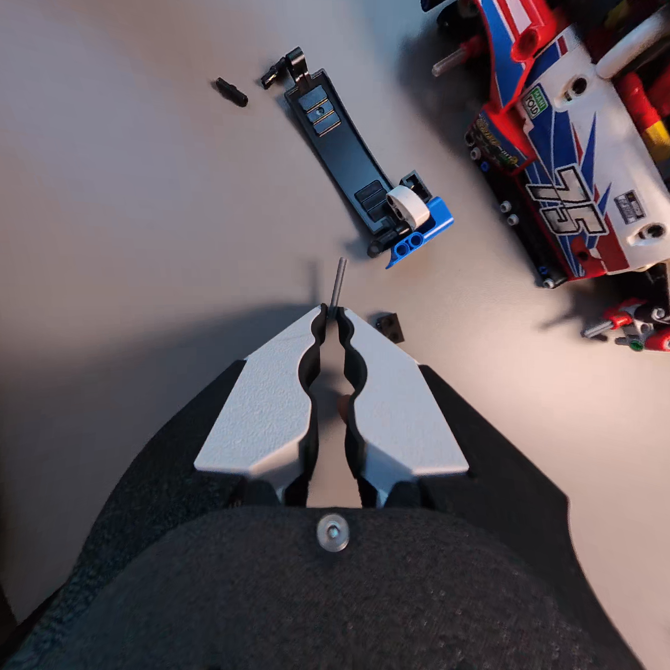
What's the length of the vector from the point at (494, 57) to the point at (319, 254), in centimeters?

10.8 cm.

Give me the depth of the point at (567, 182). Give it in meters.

0.124 m.

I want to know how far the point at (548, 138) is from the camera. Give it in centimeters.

12.1 cm.

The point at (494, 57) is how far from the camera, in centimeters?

11.5 cm.

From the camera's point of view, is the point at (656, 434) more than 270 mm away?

No.

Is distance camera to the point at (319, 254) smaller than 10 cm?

No.

